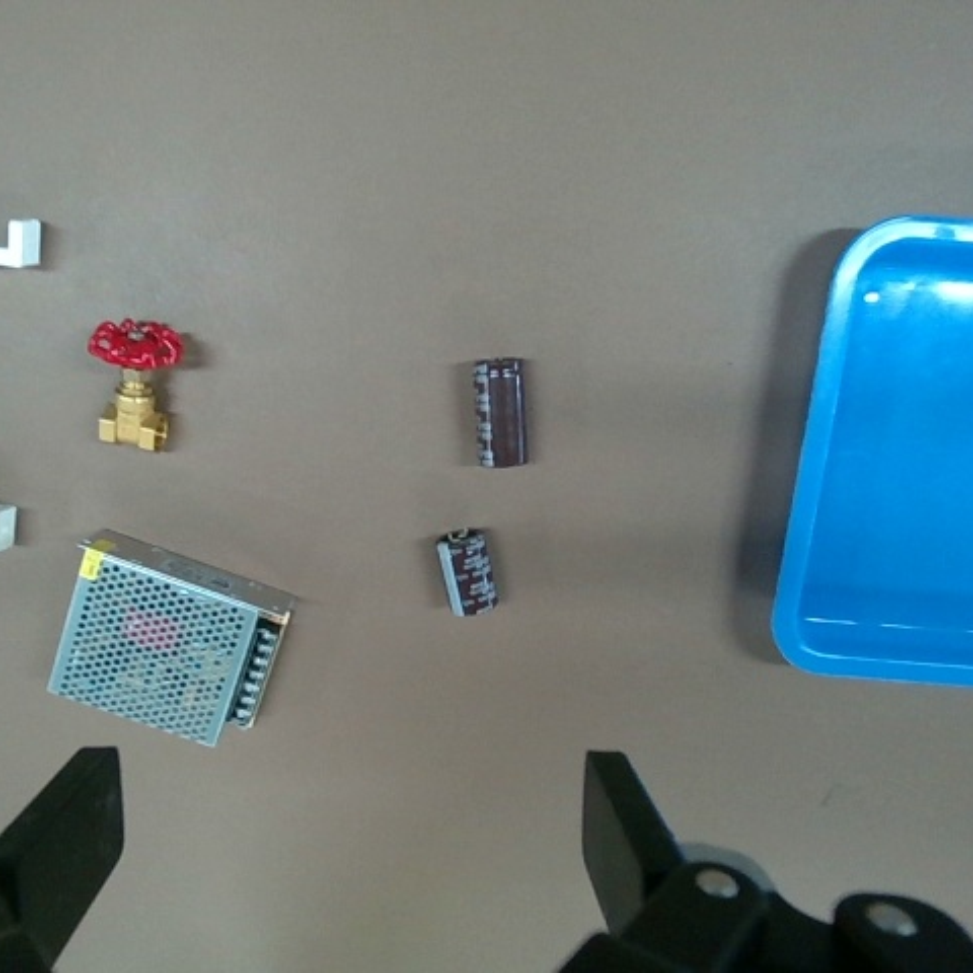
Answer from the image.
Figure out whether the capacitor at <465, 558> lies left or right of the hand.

It's right for the capacitor at <465, 558>.

